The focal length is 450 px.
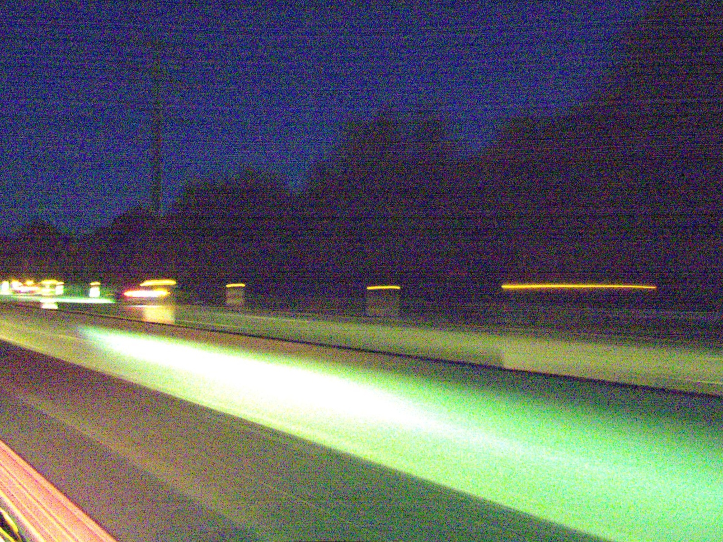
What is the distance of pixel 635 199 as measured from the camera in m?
23.8

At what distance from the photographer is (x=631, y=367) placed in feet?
27.7

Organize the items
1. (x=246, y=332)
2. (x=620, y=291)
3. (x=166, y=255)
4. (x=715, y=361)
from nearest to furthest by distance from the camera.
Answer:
1. (x=715, y=361)
2. (x=246, y=332)
3. (x=620, y=291)
4. (x=166, y=255)

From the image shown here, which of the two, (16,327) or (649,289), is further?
(649,289)

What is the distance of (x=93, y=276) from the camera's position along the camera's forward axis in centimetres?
6238

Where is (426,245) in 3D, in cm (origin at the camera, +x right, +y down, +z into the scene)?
(426, -162, 3014)

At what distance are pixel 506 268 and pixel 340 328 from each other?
1542 cm

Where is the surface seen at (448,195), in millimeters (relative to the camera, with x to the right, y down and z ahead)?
(5637, -4801, 29734)

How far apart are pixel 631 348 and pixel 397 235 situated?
69.3 ft

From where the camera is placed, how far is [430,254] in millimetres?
29017

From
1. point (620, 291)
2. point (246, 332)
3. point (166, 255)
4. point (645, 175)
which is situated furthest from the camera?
point (166, 255)

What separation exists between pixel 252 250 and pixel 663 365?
116 ft

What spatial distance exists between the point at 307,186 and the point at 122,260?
3083 cm

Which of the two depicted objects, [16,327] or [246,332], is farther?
[246,332]

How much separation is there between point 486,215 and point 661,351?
17.6 metres

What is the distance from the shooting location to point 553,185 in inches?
1055

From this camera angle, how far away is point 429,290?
27.4m

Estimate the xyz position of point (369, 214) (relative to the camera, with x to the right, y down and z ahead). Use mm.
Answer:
(671, -4730, 39234)

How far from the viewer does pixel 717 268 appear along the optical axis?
60.1ft

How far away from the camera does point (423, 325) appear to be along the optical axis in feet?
56.0

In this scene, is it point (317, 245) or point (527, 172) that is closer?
point (527, 172)

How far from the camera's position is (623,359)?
9.26 meters

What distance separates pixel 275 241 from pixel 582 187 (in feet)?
79.0
